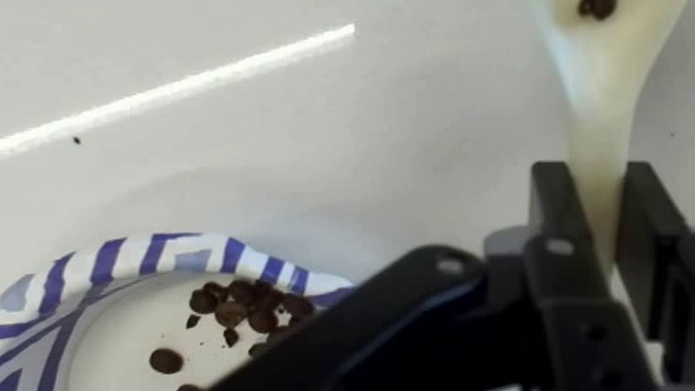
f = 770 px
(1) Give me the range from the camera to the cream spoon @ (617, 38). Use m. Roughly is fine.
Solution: 0.15 meters, roughly.
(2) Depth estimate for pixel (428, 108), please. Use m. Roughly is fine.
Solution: Close to 0.23 meters.
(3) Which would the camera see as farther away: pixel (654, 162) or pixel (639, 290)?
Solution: Pixel (654, 162) is the farther one.
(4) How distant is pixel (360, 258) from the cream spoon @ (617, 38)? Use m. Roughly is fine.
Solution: Roughly 0.13 meters in a straight line.
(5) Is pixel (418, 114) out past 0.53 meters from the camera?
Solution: No
